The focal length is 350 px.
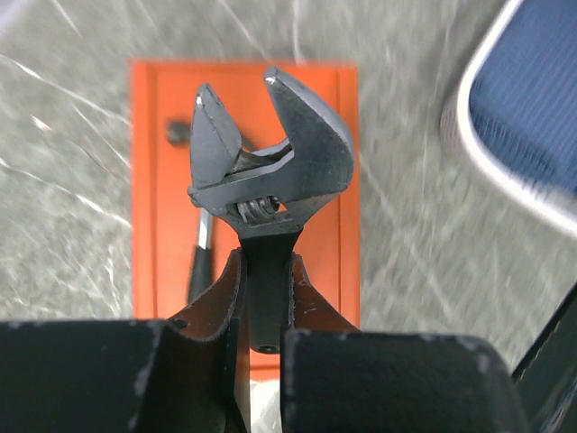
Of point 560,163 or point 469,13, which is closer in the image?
point 560,163

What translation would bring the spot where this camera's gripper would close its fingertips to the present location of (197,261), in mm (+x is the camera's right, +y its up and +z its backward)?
(-56, -12, -97)

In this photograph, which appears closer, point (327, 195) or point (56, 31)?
point (327, 195)

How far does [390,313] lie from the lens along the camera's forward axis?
0.41 m

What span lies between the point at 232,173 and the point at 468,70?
0.31 m

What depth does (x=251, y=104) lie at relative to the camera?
9.99 inches

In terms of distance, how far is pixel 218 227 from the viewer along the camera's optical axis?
25.6cm

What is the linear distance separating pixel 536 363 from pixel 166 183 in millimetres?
475

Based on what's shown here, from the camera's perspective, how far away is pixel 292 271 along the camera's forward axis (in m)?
0.12

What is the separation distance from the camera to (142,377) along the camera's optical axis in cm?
3.1

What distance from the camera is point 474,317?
424mm

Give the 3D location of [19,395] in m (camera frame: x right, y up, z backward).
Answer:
(-0.023, -0.015, -0.030)

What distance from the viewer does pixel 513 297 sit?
427mm

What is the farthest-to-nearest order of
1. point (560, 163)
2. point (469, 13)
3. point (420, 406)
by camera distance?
1. point (469, 13)
2. point (560, 163)
3. point (420, 406)

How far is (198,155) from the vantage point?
10.5 centimetres

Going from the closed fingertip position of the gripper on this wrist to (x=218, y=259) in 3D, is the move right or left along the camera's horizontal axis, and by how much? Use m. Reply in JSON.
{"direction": "left", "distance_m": 0.044}

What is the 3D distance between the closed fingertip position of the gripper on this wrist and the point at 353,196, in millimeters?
128

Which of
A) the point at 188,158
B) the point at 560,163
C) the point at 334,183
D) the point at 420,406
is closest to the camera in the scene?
the point at 420,406

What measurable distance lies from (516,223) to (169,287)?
1.328 feet

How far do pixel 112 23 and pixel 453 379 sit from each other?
471mm

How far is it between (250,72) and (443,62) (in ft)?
0.91

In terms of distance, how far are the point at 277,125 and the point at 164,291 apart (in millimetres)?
144

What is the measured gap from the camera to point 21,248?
0.38 meters

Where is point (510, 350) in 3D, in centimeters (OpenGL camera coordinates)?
(27.4, -16.1, -42.8)

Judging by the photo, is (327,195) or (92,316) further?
(92,316)

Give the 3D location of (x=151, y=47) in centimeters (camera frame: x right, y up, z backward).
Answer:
(-15.2, 19.1, -38.9)

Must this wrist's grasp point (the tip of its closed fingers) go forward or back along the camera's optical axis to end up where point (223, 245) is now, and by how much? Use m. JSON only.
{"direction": "forward", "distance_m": 0.107}
